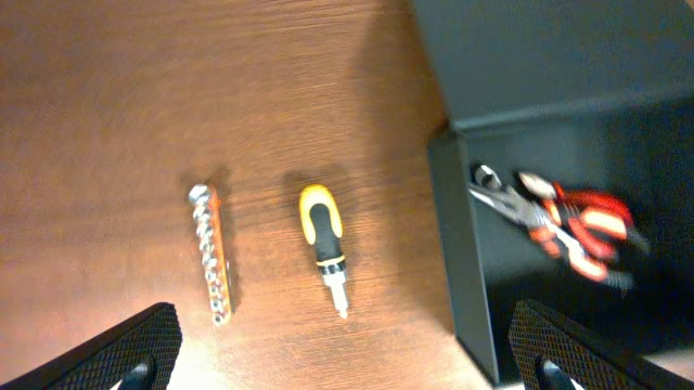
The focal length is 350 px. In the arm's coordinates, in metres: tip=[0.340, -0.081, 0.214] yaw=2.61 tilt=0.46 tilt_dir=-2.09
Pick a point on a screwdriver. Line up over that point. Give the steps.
Screwdriver: at (321, 222)
Spot straight below the gripper: (347, 233)
Offset right in the picture ≈ -0.022 m
Offset up in the picture ≈ 0.012 m
Picture right, in the arm's axes = (cos(yaw), sin(yaw)) = (cos(2.61), sin(2.61)) = (-0.862, 0.507)
Picture up, in the arm's axes = (-sin(yaw), cos(yaw)) = (-0.507, -0.862)
Move = offset right × picture right + offset up × picture up = -0.022 × (-0.862, 0.507) + 0.012 × (-0.507, -0.862) = (0.013, -0.021) m
Target = tip + move = (0.340, -0.081) + (0.013, -0.021) = (0.353, -0.102) m
Distance to move = √(0.013² + (-0.021)²) = 0.025 m
Lined up before moving (within 0.02 m)? 0.025 ≥ 0.02, so no
